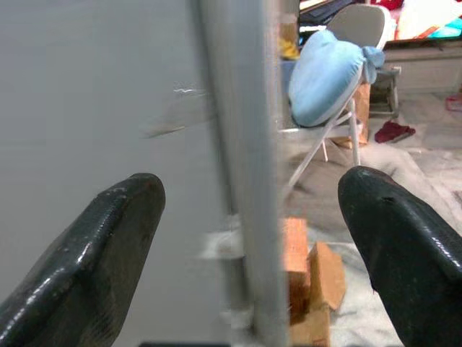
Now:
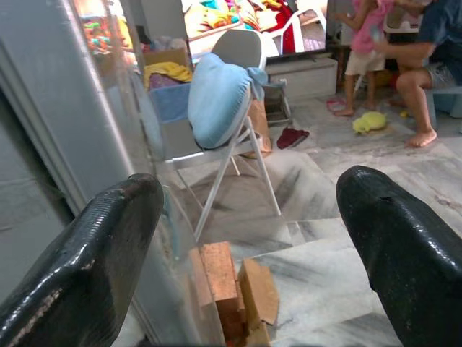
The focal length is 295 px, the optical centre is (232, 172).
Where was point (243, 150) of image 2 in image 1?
[339, 134]
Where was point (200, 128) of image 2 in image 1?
[300, 105]
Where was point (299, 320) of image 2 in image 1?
[363, 316]
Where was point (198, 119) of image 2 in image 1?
[299, 96]
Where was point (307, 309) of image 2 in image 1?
[375, 308]
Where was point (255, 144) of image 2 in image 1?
[354, 130]
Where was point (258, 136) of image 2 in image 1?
[358, 123]
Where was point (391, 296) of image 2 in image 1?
on the gripper
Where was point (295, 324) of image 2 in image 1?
[358, 318]
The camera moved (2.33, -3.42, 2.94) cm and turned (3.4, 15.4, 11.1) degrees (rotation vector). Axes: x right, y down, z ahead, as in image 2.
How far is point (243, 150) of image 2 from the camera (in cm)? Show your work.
Match in image 1: (339, 134)
Lens distortion: small
Without the rotation = (339, 134) rotated by (-3.4, -15.4, -11.1) degrees = (248, 142)
Disparity in y = 142 - 150 = -8 px, too small to triangulate
Depth ~ 109.1 cm
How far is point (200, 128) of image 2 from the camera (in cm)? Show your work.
Match in image 1: (300, 105)
Lens distortion: small
Without the rotation = (300, 105) rotated by (-3.4, -15.4, -11.1) degrees = (208, 120)
Disparity in x = 208 - 200 = 8 px, too small to triangulate
Depth ~ 101.8 cm
